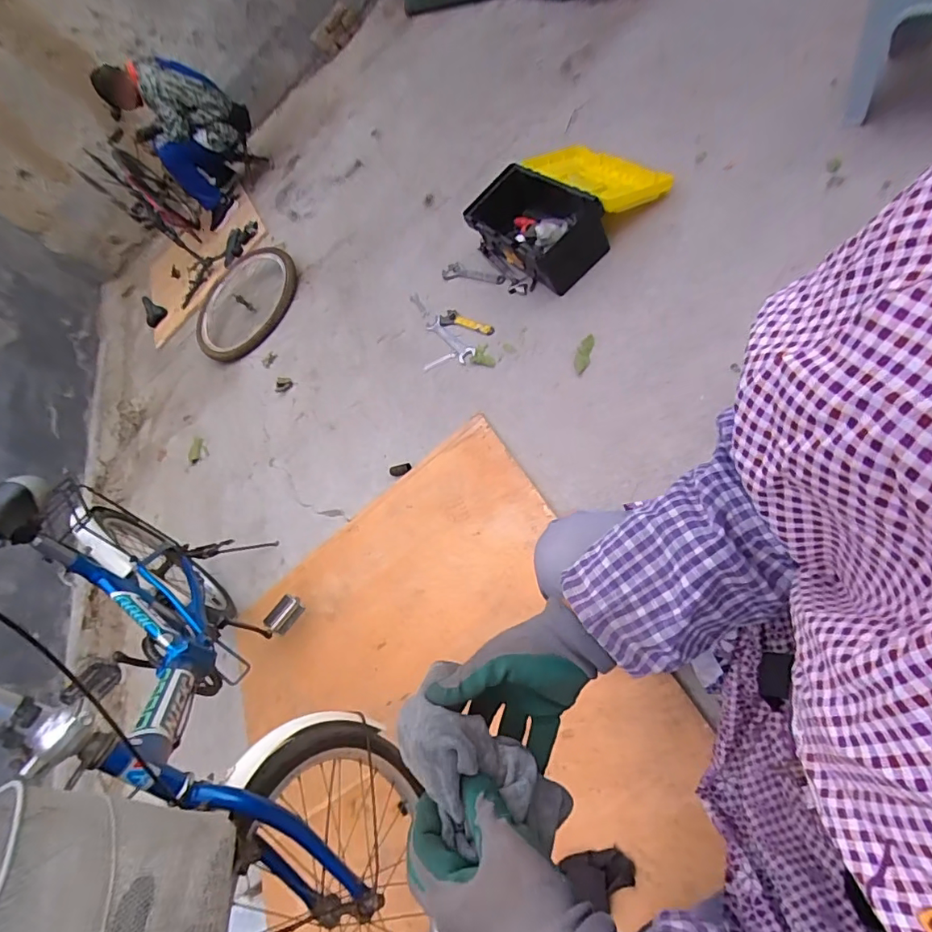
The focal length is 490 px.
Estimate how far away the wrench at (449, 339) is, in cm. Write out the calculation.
Opposite edges: (427, 322), (468, 362)
True size parallel to the image plane: about 18.3 cm
Size in the image = sqrt((468 - 427)^2 + (362 - 322)^2) = 57 px
Distance = focal length * true size / size in the image = 490 * 18.3 / 57 = 157.3 cm
